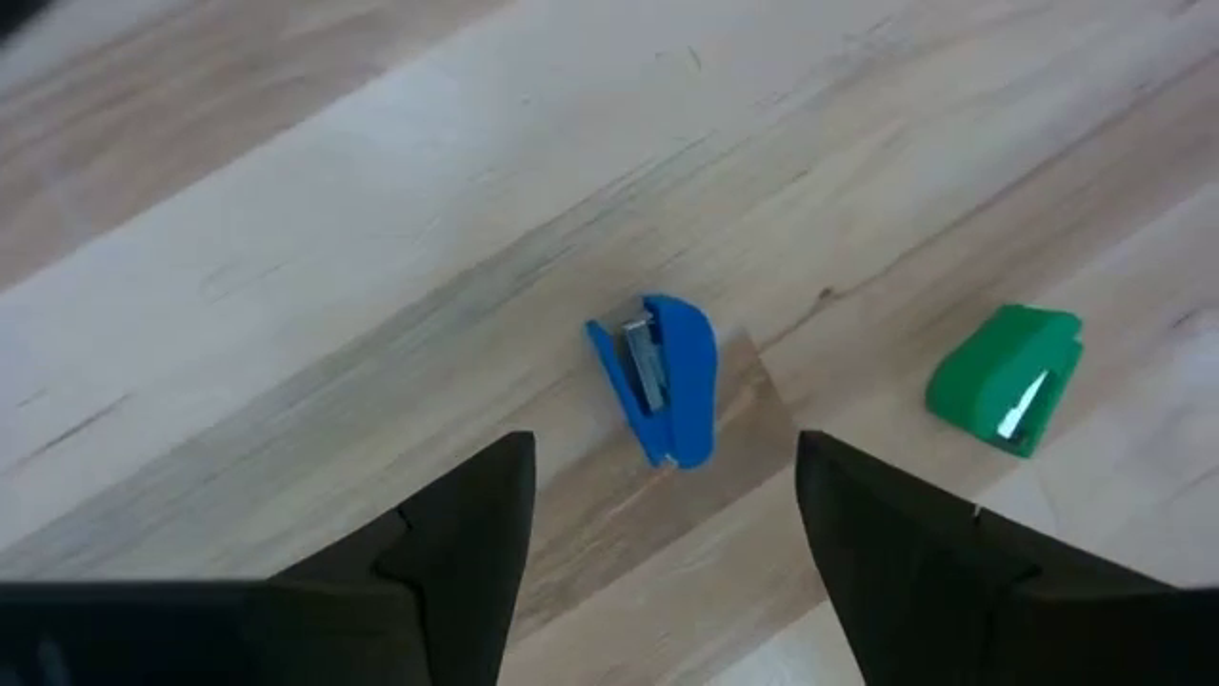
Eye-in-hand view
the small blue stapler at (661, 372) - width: 2.3 cm
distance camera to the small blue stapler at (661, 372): 13.8 cm
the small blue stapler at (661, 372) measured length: 3.6 cm
